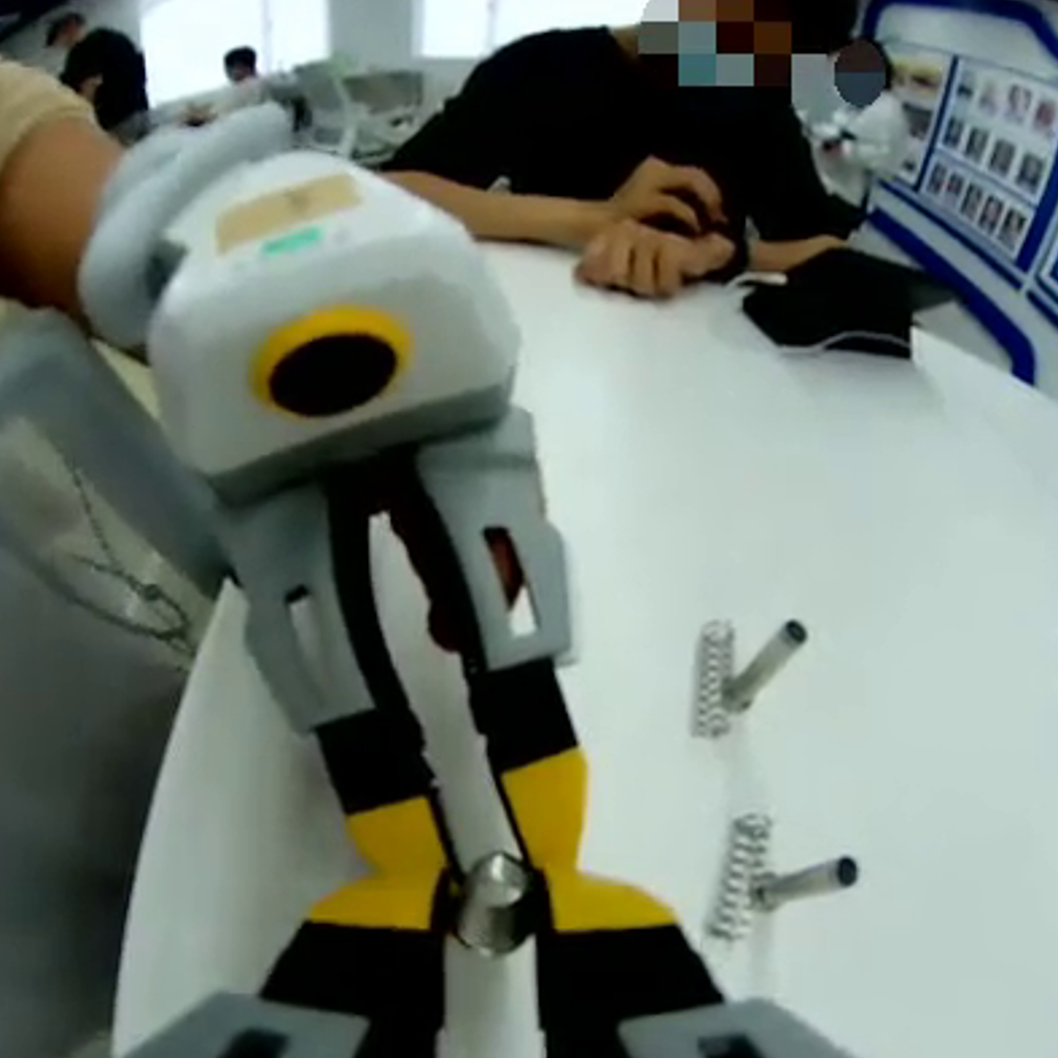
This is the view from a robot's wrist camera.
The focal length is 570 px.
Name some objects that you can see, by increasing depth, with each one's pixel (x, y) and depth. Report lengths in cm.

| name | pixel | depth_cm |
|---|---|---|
| metal spring | [733, 911] | 18.5 |
| metal rod | [741, 690] | 22.8 |
| metal spring | [714, 642] | 24.7 |

